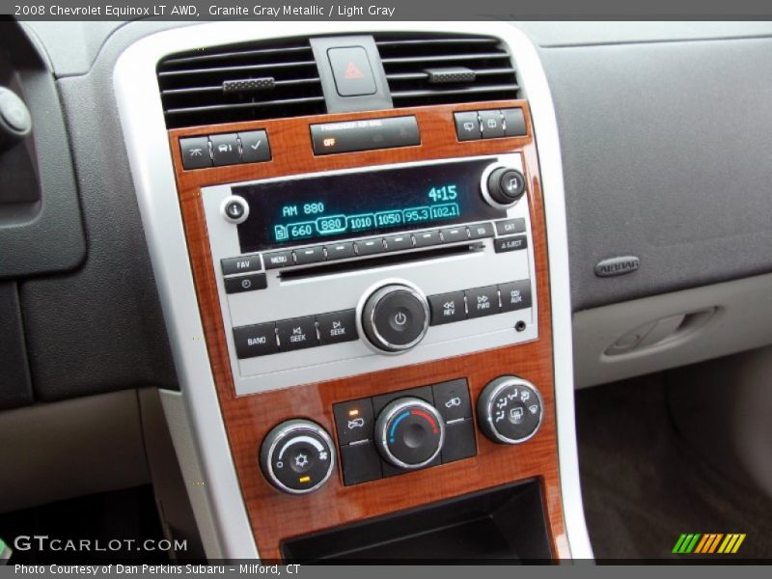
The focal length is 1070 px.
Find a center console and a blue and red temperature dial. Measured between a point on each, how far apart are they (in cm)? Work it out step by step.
Center console: pixel (363, 302), depth ≈ 65.1 cm
Blue and red temperature dial: pixel (409, 433), depth ≈ 66.4 cm
Difference in the image plane ≈ 8.6 cm
Depth difference = 66.4 - 65.1 = 1.3 cm
Total distance = √(difference in the image plane² + depth difference²) = √(8.6² + 1.3²) = 8.7 cm
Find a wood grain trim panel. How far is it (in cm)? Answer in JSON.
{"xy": [323, 394], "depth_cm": 66.0}
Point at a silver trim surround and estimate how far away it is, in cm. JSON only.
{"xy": [179, 264], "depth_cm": 63.0}
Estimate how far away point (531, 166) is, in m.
0.696
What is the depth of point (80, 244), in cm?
66.8
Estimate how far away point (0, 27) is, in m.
0.641
